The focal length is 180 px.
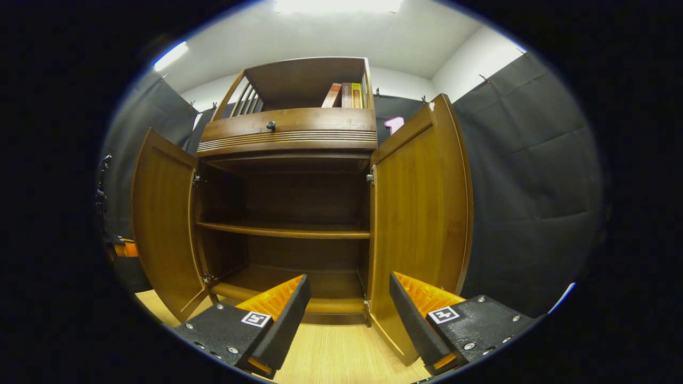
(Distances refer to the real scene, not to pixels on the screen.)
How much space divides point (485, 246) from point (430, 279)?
0.778 metres

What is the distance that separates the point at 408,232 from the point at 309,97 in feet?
3.064

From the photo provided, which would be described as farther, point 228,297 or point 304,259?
point 304,259

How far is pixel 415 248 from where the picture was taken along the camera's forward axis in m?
0.217

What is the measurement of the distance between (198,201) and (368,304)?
0.612 m

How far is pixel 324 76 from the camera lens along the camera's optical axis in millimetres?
641

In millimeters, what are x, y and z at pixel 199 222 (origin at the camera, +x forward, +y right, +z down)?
(384, -447, 92)

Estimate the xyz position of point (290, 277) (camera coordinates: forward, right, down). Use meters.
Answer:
(0.600, -0.216, 0.378)

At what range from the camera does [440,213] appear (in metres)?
0.171

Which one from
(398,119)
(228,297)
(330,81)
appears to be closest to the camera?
(228,297)

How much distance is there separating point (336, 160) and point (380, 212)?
0.672 ft

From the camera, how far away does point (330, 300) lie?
1.428ft

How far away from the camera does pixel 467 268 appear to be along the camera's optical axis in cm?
12.3

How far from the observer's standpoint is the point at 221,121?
1.308 ft

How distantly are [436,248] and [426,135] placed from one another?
0.163 meters

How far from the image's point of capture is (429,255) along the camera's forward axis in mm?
183

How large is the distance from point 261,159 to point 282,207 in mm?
341

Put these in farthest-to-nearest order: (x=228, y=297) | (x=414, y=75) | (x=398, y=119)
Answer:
(x=414, y=75) > (x=398, y=119) > (x=228, y=297)

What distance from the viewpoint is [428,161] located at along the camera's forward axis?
19.5 centimetres

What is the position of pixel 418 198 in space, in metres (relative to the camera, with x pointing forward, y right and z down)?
(0.222, 0.104, 0.004)

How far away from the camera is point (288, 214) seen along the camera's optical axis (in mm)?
707

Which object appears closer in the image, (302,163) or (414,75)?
(302,163)

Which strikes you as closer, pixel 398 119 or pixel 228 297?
pixel 228 297
